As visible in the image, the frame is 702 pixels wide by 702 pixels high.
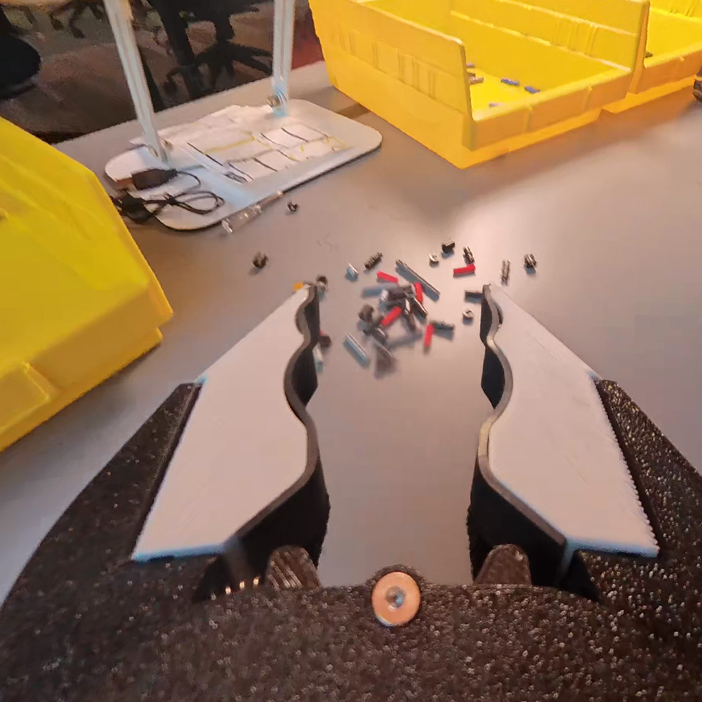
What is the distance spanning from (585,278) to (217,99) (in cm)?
48.2

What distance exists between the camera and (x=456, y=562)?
0.173 meters

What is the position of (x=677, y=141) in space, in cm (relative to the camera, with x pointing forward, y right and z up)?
(36.6, 32.6, 20.8)

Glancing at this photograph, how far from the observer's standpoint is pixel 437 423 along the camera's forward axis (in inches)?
8.41

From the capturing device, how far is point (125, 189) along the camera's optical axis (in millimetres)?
386

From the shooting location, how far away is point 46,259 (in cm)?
33.4

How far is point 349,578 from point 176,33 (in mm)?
2096

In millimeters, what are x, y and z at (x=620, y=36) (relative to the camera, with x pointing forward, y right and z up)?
(353, 257, 299)

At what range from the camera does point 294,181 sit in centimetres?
37.0

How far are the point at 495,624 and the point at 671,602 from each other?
1.00 inches

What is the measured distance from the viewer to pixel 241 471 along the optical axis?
0.077 m

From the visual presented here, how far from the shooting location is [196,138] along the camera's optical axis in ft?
1.297

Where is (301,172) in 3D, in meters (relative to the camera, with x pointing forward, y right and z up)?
(0.376, -0.040, 0.159)

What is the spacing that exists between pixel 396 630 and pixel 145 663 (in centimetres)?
2.8

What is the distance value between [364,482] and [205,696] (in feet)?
0.511

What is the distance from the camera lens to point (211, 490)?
75mm

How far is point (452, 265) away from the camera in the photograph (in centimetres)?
28.9
